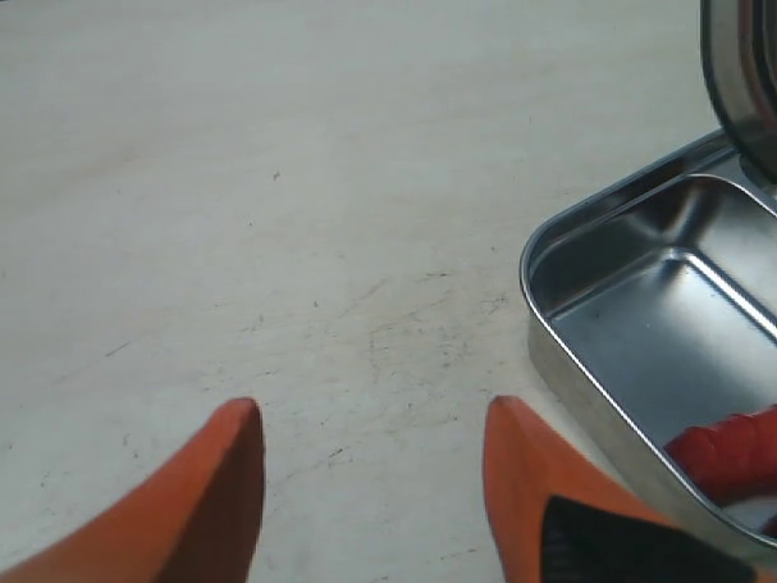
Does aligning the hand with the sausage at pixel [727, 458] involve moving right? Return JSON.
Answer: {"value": true}
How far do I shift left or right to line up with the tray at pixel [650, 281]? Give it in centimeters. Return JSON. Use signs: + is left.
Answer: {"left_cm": -14.2}
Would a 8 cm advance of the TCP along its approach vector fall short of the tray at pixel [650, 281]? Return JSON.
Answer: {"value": true}
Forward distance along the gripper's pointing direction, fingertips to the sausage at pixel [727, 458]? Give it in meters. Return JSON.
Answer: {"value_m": 0.099}
